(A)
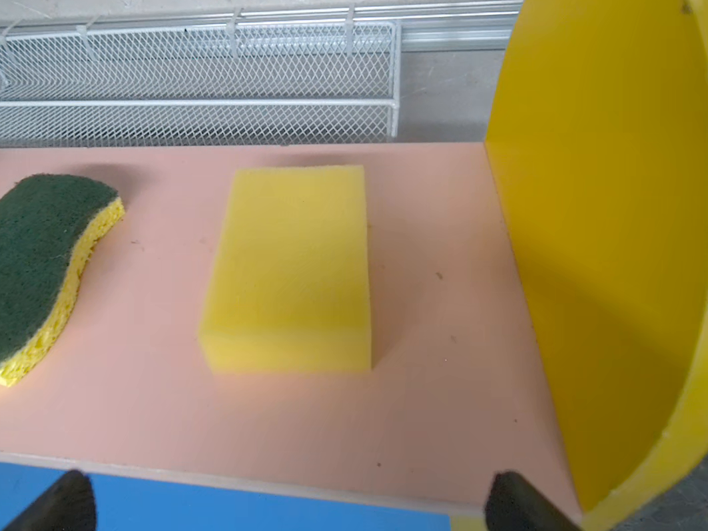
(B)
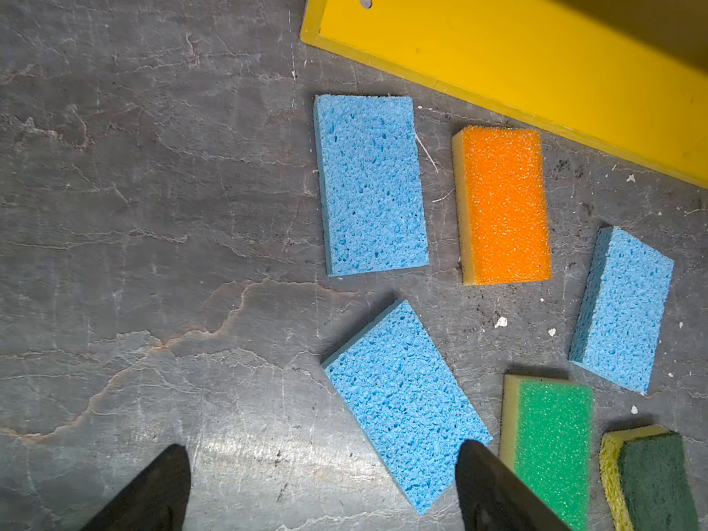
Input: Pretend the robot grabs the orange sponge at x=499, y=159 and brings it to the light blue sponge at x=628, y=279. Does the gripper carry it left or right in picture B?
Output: Right.
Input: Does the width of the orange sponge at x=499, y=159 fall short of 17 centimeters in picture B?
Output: Yes.
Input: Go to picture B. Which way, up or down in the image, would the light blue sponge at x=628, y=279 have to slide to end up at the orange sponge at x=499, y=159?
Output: Up.
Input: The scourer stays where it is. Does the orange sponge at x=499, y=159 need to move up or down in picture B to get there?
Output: Down.
